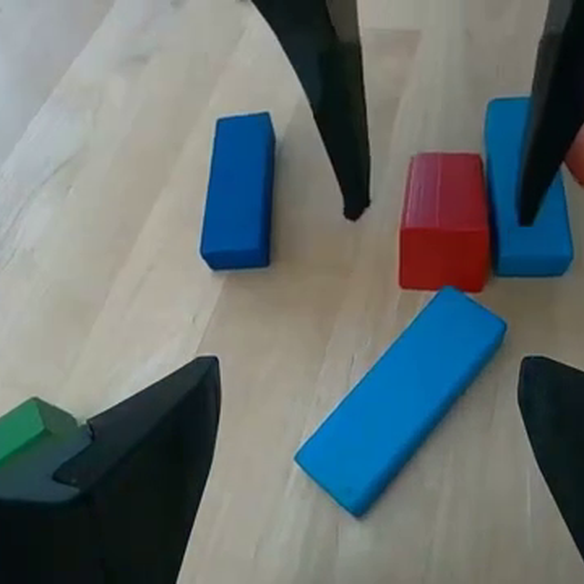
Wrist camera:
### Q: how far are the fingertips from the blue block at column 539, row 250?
~101 mm.

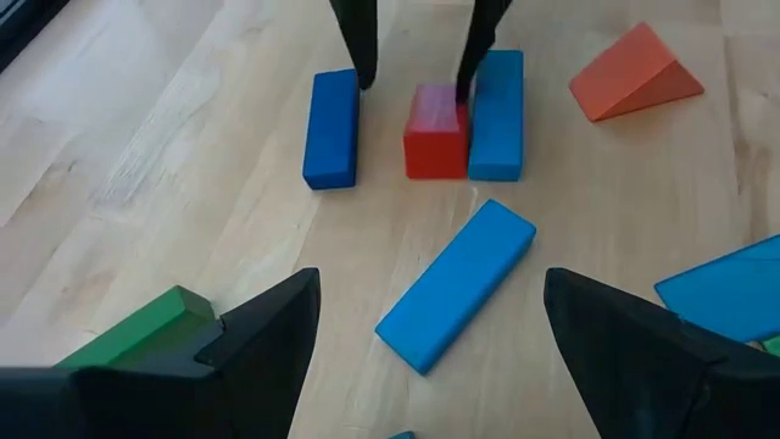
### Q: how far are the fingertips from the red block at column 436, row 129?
~96 mm.

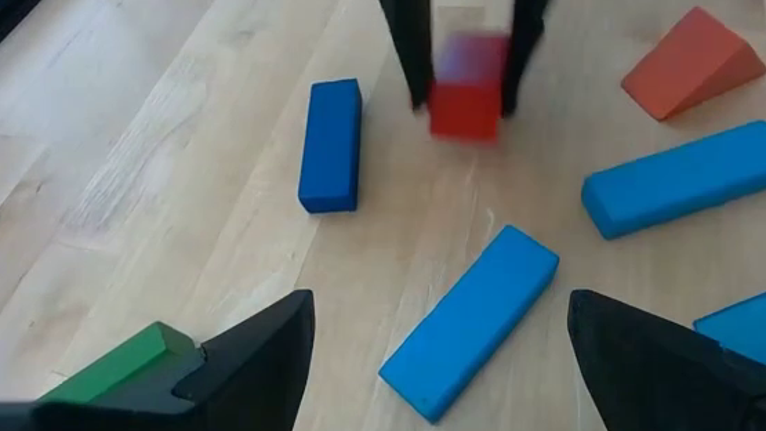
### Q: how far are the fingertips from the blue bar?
~54 mm.

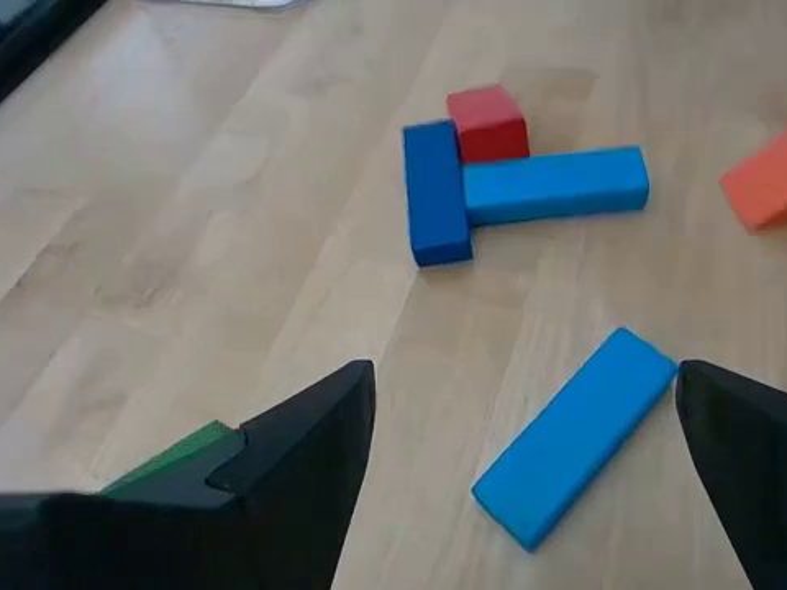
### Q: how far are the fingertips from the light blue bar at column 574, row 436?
~67 mm.

